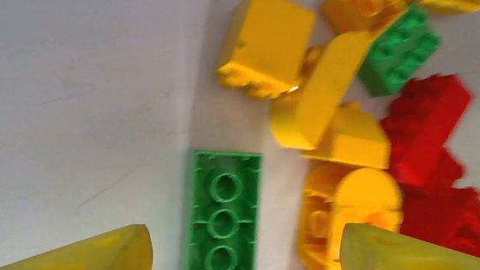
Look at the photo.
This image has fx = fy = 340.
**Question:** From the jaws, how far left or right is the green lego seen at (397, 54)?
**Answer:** right 8.4 cm

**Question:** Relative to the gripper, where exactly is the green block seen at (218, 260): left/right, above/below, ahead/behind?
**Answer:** left 1.2 cm; down 5.4 cm; forward 4.0 cm

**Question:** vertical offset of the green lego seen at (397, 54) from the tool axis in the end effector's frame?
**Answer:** up 2.3 cm

